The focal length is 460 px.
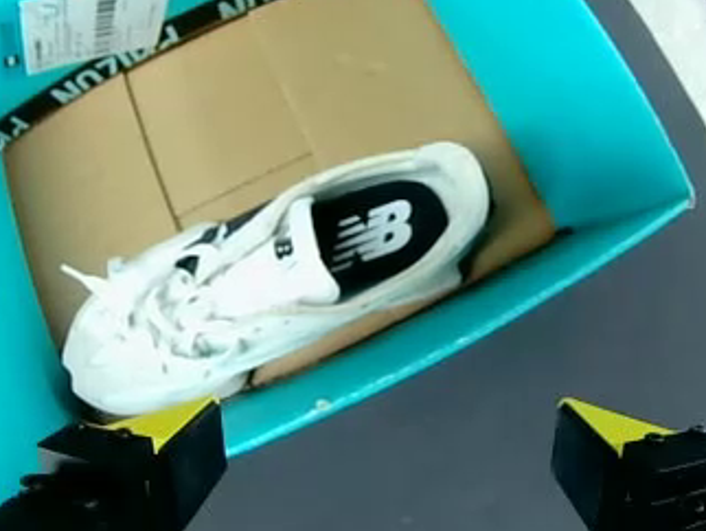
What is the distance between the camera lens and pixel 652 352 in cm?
33.1

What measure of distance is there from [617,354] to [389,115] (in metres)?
0.265

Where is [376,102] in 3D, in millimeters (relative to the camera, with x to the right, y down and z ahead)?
(16, -122, 334)

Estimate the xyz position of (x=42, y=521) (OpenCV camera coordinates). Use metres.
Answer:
(-0.048, 0.039, 0.052)

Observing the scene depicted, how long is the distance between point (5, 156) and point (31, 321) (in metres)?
0.152

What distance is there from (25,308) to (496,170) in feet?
1.233

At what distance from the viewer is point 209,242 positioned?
239 mm

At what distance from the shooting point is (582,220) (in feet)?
0.944

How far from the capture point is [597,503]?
3.05 inches

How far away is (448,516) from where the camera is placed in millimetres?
317

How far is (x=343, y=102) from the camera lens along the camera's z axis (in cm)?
33.4

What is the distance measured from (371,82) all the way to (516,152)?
0.123 meters

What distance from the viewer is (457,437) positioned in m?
0.323

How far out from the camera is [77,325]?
0.860 feet

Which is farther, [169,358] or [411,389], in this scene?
[411,389]

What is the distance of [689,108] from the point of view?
1.150 ft

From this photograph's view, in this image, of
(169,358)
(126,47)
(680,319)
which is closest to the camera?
(169,358)

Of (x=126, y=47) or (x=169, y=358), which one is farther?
(x=126, y=47)

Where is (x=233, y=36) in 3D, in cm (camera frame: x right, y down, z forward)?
(-10.0, -18.4, 33.7)

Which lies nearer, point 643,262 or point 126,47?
point 126,47

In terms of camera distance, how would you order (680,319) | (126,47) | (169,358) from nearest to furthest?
(169,358) < (126,47) < (680,319)

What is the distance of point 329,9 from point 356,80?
0.232ft

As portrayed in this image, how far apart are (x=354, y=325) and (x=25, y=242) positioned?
278 mm
